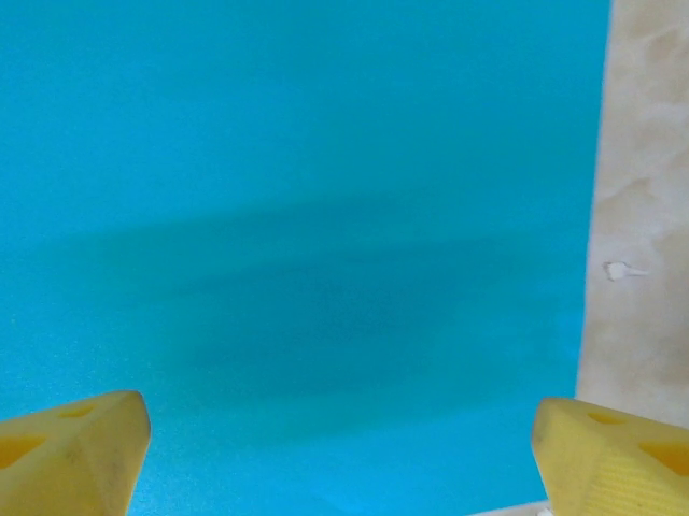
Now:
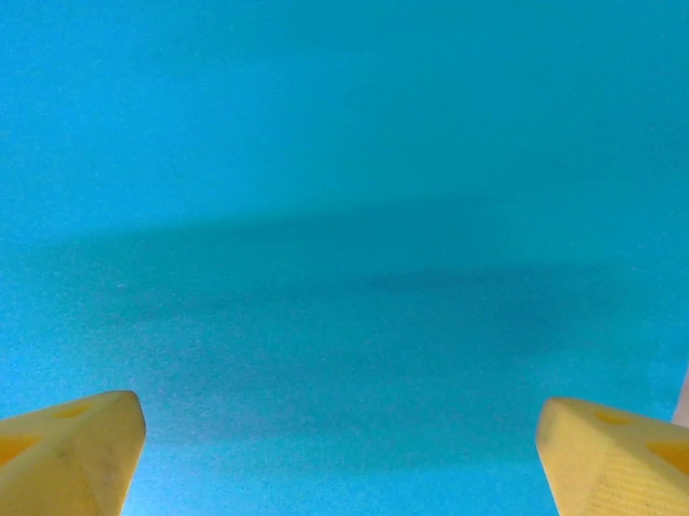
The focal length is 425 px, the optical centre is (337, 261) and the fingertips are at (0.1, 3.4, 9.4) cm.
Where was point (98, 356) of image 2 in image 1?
[114, 336]
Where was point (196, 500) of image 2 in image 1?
[198, 470]
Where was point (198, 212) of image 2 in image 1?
[198, 207]
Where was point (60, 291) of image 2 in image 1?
[85, 279]
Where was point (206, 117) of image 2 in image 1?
[203, 130]
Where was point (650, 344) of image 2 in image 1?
[552, 298]
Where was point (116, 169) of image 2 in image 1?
[131, 173]
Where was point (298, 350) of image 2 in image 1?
[283, 319]
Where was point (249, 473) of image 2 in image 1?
[243, 438]
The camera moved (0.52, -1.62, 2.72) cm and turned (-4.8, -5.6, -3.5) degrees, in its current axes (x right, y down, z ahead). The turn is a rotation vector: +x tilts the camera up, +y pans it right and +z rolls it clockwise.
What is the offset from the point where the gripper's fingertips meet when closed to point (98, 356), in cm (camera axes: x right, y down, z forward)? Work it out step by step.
Match in image 1: (114, 336)
Lens distortion: small
Without the rotation = (114, 336) rotated by (4.8, 5.6, 3.5) degrees = (164, 286)
Shift in y = 286 - 356 = -70 px
Pixels from centre = 286 - 261 = 25 px
Depth = (focal length * move down - pixels from centre * move ahead) / shift = (425 * (-1.62) - 25 * 2.72) / (-70) = (-688.5 - 68) / (-70) = -756.5 / (-70) = 10.8 cm
Right of the camera = (x - centre x) * depth / focal length = (98 - 337) * 10.8 / 425 = -6.1 cm
Down from the camera = (y - centre y) * depth / focal length = (356 - 261) * 10.8 / 425 = 2.4 cm
From the fingertips = (right, down, depth) - fingertips = (-6.1, 2.4, 10.8) - (0.1, 3.4, 9.4) = (-6.2, -1.0, 1.4) cm
Between the fingers? no
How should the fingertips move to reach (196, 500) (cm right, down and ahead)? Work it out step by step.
Match in image 1: (198, 470)
Lens distortion: small
Without the rotation = (198, 470) rotated by (4.8, 5.6, 3.5) degrees = (236, 416)
Shift in y = 416 - 500 = -84 px
Pixels from centre = 416 - 261 = 155 px
Depth = (focal length * move down - pixels from centre * move ahead) / shift = (425 * (-1.62) - 155 * 2.72) / (-84) = (-688.5 - 421.6) / (-84) = -1110.1 / (-84) = 13.2 cm
Right of the camera = (x - centre x) * depth / focal length = (196 - 337) * 13.2 / 425 = -4.4 cm
Down from the camera = (y - centre y) * depth / focal length = (500 - 261) * 13.2 / 425 = 7.4 cm
From the fingertips = (right, down, depth) - fingertips = (-4.4, 7.4, 13.2) - (0.1, 3.4, 9.4) = (-4.5, 4.0, 3.8) cm
Between the fingers? no
